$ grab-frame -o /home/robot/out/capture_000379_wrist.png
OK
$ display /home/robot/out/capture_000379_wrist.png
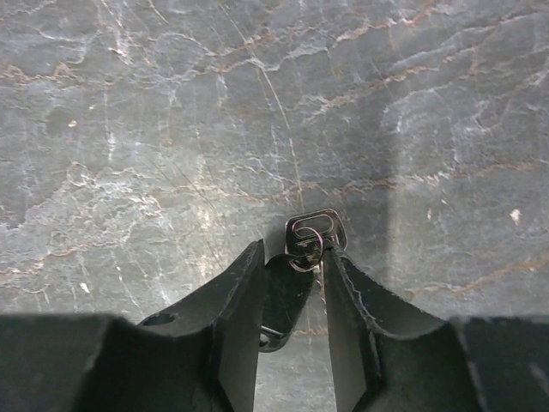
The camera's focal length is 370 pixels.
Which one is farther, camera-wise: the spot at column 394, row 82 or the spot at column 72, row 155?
Probably the spot at column 72, row 155.

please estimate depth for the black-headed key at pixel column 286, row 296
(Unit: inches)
I'd estimate 6.3 in.

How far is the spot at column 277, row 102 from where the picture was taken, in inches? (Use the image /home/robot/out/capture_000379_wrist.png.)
5.9 in, roughly.

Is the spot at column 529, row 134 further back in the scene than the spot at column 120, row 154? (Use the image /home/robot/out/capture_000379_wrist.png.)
no

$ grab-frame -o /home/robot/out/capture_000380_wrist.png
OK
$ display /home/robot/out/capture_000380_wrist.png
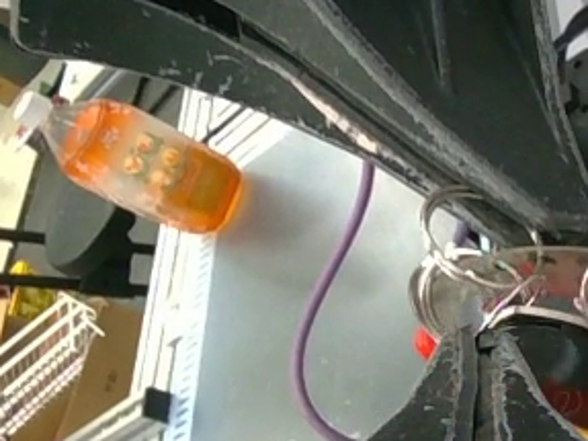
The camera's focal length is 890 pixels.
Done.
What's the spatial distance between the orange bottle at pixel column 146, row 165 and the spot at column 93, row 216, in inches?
42.5 in or so.

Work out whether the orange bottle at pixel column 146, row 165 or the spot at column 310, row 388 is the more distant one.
The orange bottle at pixel column 146, row 165, by depth.

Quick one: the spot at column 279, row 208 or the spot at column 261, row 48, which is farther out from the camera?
I think the spot at column 279, row 208.

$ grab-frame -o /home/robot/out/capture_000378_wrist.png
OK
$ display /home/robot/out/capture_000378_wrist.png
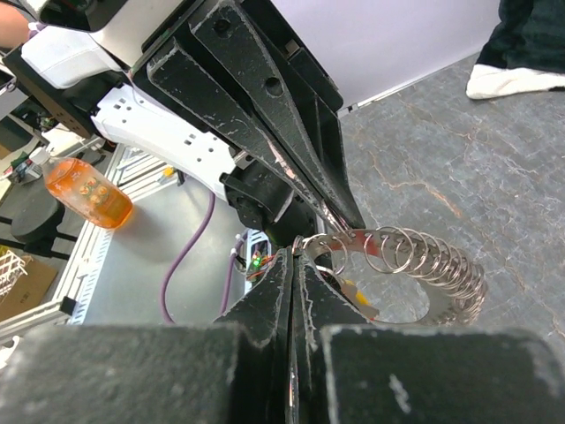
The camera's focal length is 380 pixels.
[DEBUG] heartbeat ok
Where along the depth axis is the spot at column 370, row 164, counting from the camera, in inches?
That's 22.2 in.

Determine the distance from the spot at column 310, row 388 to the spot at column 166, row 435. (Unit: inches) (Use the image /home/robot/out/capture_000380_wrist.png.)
7.9 in or so.

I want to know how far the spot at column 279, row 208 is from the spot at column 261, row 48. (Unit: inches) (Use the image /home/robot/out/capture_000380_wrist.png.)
Around 25.6 in.

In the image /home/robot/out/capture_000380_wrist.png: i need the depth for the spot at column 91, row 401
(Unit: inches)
The spot at column 91, row 401 sits about 108.6 in away.

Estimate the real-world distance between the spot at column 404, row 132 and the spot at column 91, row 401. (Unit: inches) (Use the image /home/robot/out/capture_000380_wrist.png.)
approx 107.0 in

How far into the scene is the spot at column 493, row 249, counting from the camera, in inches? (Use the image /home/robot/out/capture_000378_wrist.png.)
Maybe 15.6 in.

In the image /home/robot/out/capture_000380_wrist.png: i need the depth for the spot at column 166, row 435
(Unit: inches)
About 32.1 in from the camera.

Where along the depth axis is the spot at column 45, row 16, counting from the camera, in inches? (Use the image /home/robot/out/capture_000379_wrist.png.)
Maybe 6.3 in.

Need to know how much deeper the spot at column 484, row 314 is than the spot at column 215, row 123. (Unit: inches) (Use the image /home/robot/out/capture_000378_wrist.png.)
About 7.1 in further away.

